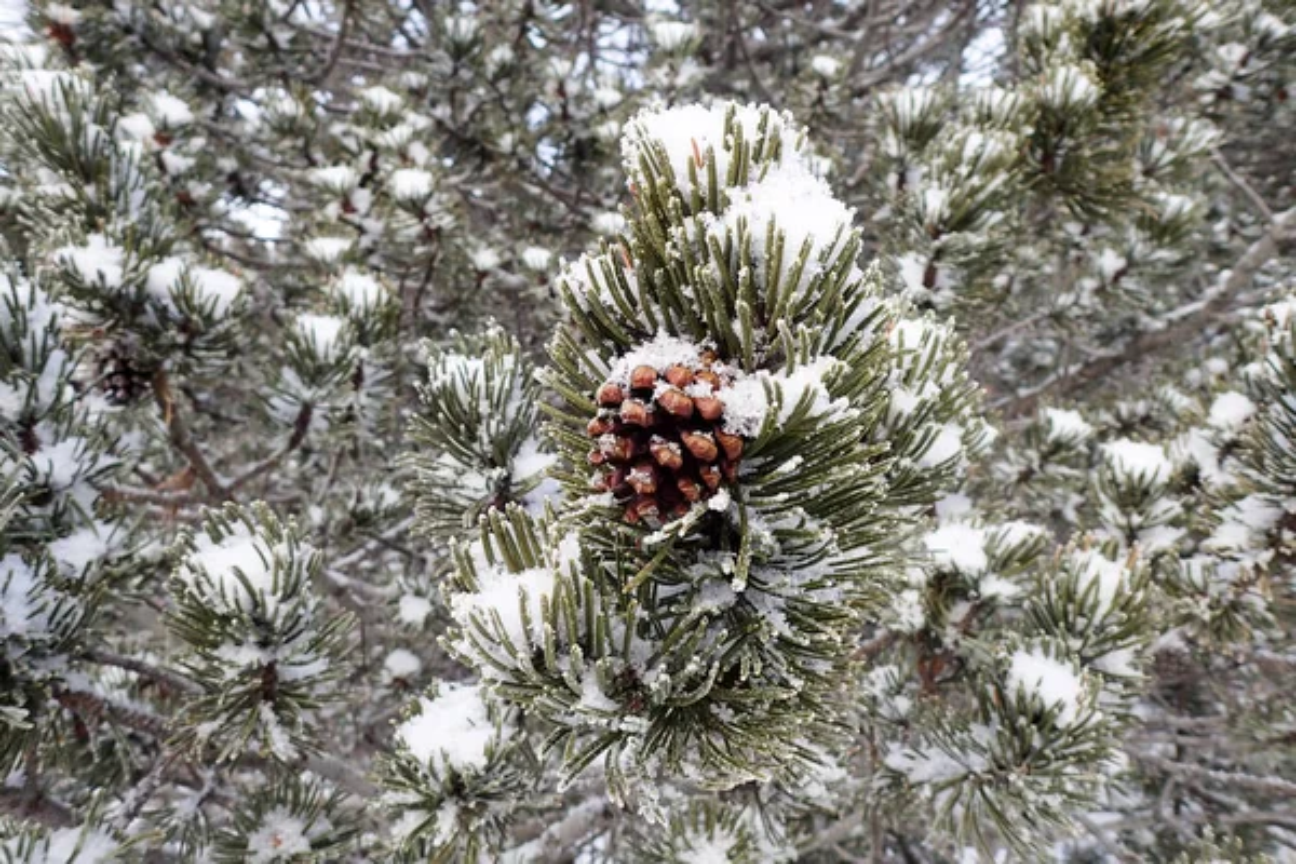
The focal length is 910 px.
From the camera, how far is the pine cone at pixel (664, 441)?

In this image, the depth of the pine cone at pixel (664, 441) is roughly 9.8 inches.

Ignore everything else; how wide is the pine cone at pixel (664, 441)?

The physical width of the pine cone at pixel (664, 441) comes out to 1.6 inches.

